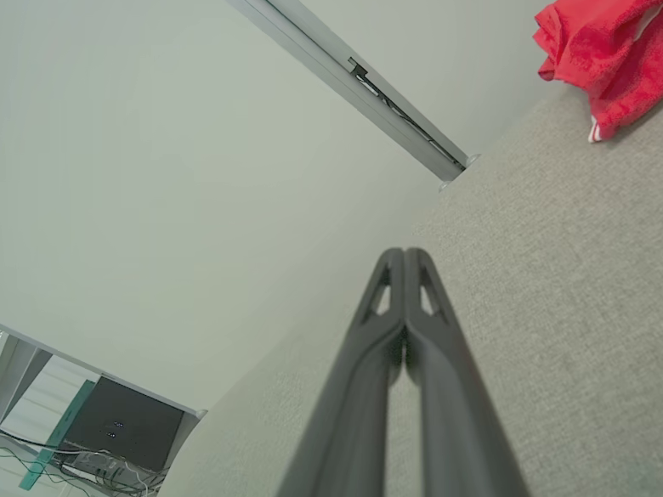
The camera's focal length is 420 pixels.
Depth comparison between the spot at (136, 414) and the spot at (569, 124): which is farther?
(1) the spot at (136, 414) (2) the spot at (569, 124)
1

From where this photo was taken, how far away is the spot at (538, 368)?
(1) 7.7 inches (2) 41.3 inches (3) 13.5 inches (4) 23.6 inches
1

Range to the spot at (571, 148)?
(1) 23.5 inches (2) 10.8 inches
2

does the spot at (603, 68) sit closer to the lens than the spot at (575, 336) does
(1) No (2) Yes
1

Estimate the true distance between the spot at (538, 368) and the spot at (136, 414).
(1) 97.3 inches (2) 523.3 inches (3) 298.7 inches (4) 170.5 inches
1

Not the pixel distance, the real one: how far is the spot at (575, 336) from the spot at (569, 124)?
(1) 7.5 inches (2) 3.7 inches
1

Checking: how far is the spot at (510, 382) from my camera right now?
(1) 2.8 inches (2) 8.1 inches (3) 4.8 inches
2

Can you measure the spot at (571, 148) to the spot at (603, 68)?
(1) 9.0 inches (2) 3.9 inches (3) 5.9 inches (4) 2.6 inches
4

